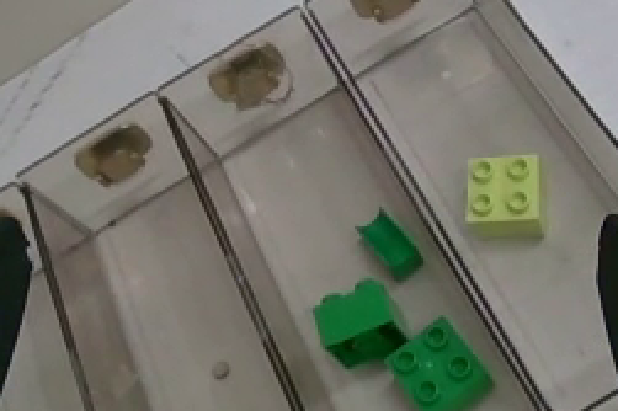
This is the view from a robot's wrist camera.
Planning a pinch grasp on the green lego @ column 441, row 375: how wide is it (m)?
0.031m
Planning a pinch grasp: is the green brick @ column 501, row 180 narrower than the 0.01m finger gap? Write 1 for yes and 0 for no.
0
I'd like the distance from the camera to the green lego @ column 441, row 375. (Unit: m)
0.388m
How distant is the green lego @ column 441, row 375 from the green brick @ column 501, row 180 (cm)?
8.9cm
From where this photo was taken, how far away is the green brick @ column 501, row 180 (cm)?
42.3cm
